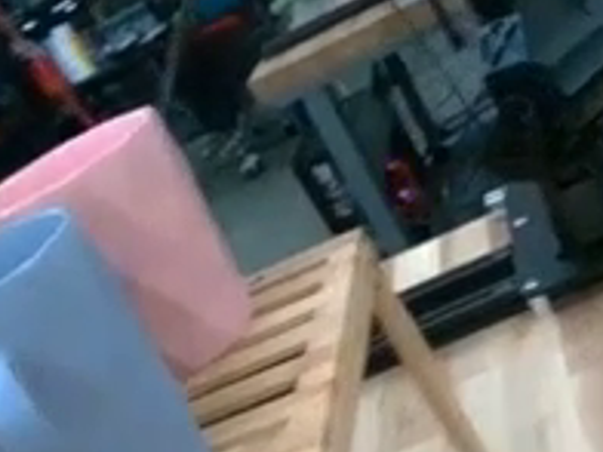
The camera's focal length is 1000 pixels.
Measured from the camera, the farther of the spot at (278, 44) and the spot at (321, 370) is the spot at (278, 44).
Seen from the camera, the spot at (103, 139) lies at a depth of 44.5 centimetres.
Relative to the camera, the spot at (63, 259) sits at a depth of 32.0 centimetres.
